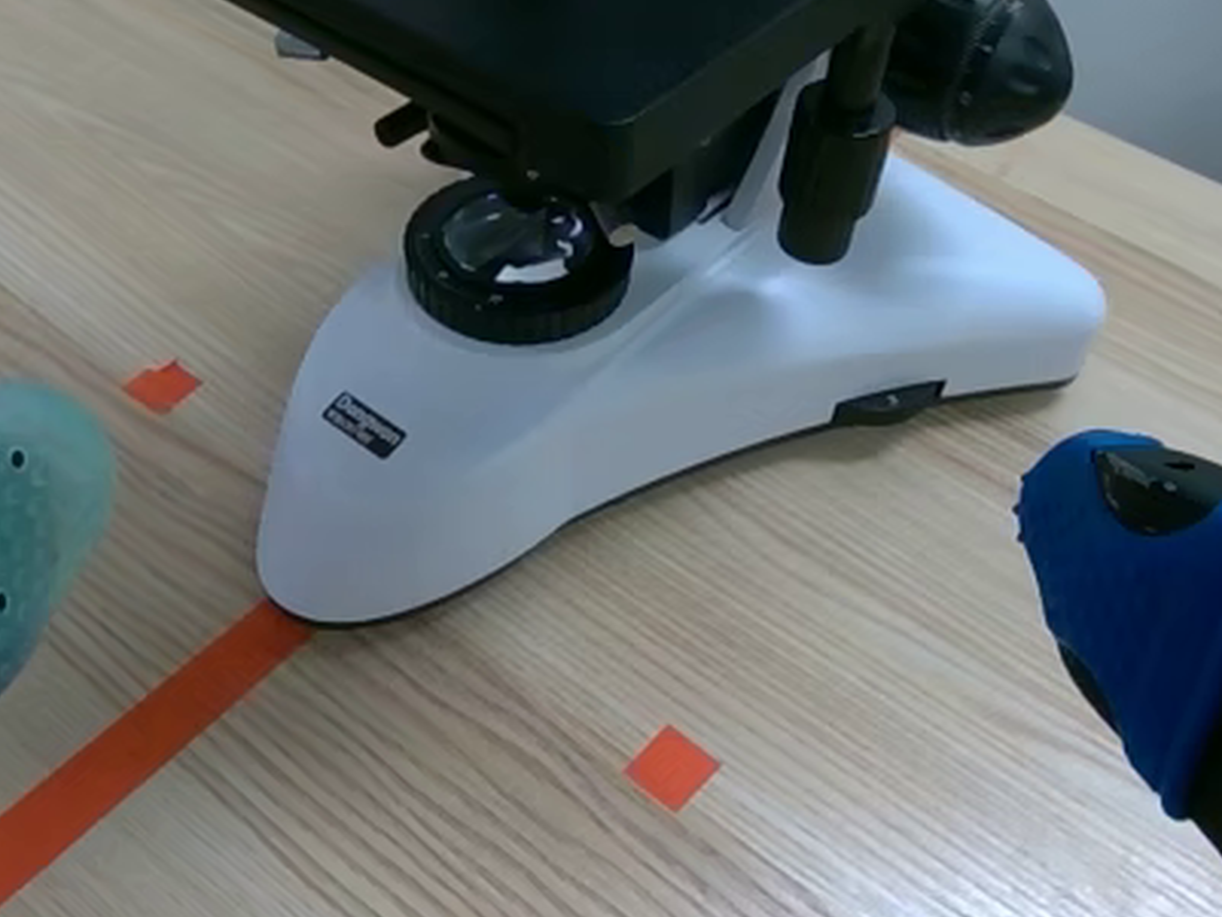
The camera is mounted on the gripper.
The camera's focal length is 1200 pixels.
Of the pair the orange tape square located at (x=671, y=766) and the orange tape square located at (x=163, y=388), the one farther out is the orange tape square located at (x=163, y=388).
